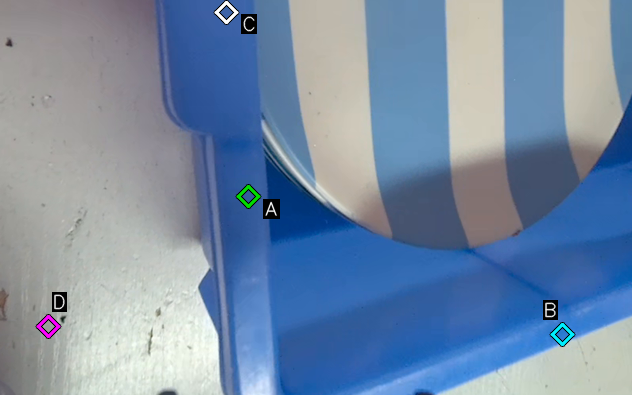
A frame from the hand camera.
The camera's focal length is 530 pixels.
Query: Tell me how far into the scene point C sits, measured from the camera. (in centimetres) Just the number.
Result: 11.0
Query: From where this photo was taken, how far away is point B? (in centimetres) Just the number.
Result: 17.7
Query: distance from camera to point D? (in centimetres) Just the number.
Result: 20.4
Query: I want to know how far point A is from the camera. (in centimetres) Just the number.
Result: 12.2
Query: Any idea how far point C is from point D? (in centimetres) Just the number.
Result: 14.8
